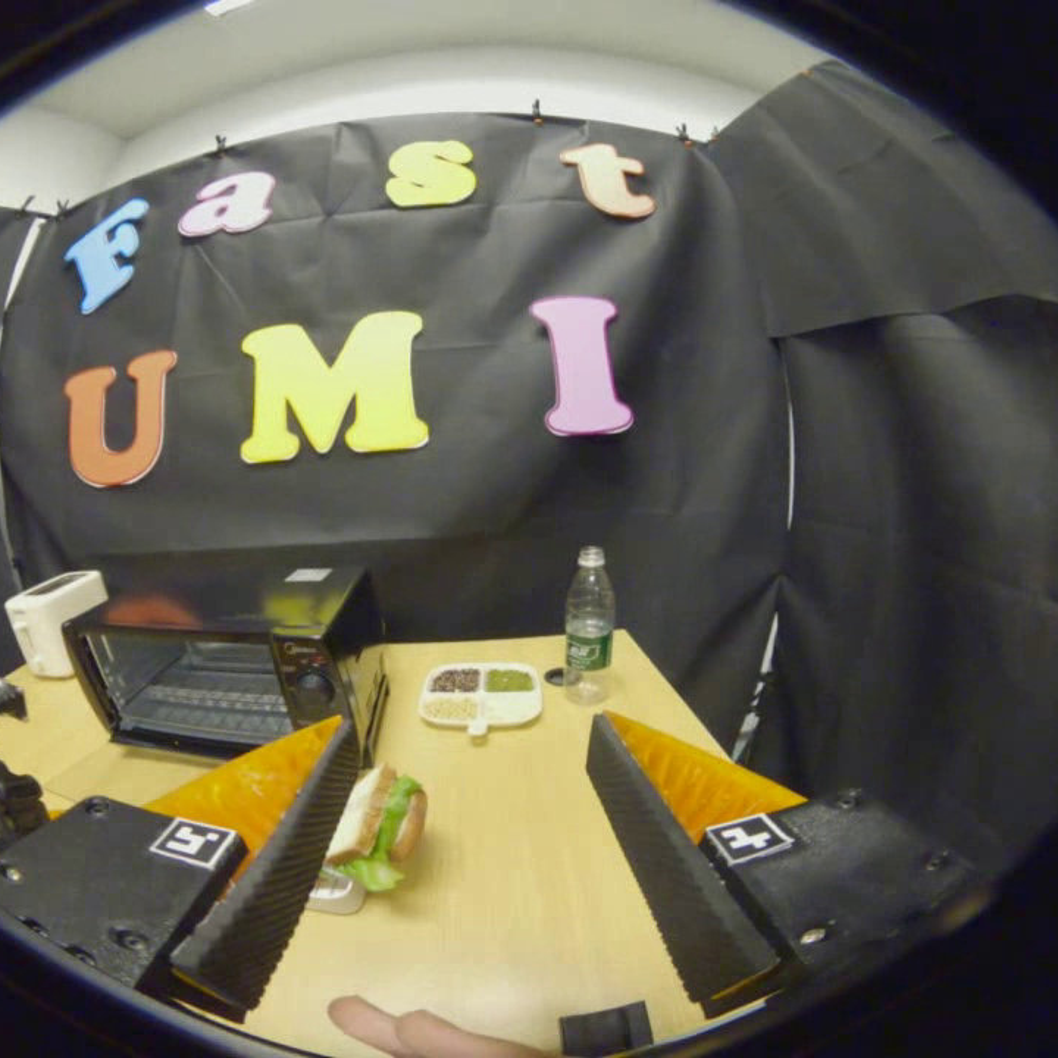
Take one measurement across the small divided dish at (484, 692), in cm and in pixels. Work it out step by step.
True size ~ 16.1 cm
Edge pixels: (419, 700), (540, 700)
Size in pixels = 540 - 419 = 121 px
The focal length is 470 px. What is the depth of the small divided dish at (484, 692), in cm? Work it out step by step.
Distance from the camera = focal length * true size / size in pixels = 470 * 16.1 / 121 = 62.5 cm
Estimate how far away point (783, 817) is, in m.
0.061
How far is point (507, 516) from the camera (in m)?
0.831
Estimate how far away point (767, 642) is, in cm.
84.8
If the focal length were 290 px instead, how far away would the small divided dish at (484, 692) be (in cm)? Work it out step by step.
Distance from the camera = focal length * true size / size in pixels = 290 * 16.1 / 121 = 38.6 cm
